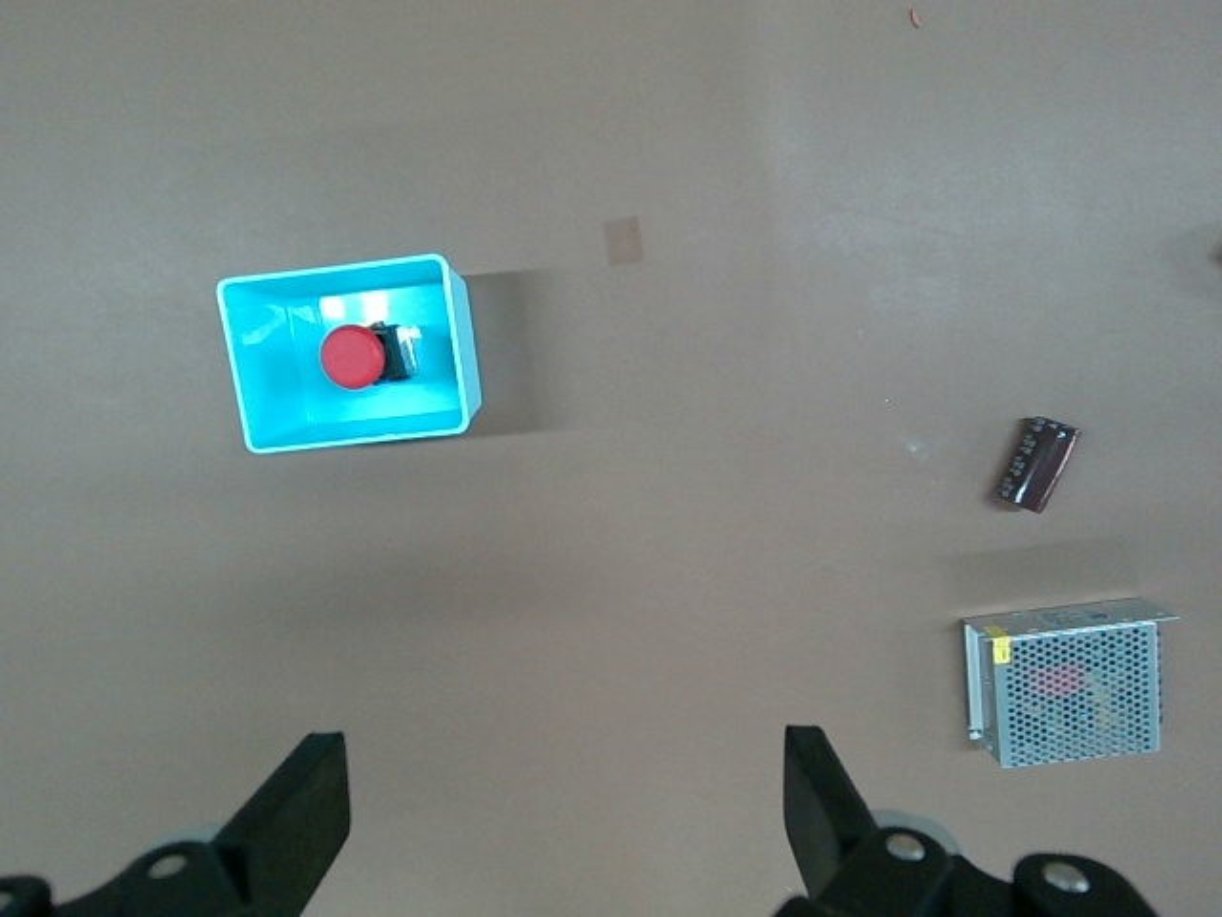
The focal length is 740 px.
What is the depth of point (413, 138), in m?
0.496
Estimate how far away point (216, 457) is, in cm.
54.1
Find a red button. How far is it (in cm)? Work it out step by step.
Pixel: (354, 358)
Opposite edges: (321, 357), (384, 357)
Apparent span = 384 - 321 = 63 px
True span ≈ 3.8 cm
Distance from the camera = focal length * true span / apparent span = 740 * 3.8 / 63 = 44.6 cm
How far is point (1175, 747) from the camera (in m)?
0.554
